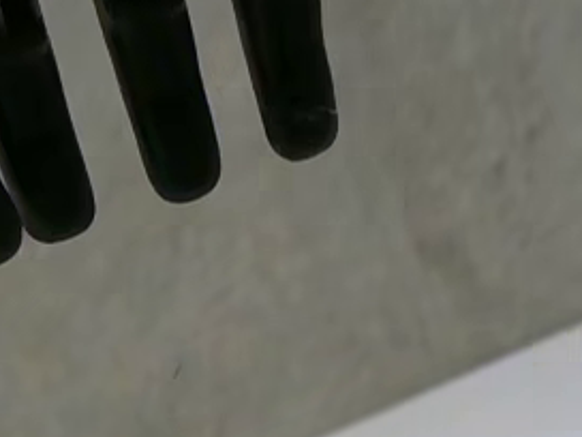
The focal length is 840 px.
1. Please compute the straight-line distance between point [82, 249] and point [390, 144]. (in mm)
Roughly 258mm
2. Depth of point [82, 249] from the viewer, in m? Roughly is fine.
Roughly 0.65m
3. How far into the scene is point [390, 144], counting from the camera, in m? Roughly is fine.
Roughly 0.69m
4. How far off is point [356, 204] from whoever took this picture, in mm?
Roughly 689mm
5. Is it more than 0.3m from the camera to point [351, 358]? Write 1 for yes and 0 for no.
1
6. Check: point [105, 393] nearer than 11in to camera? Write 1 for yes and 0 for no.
0
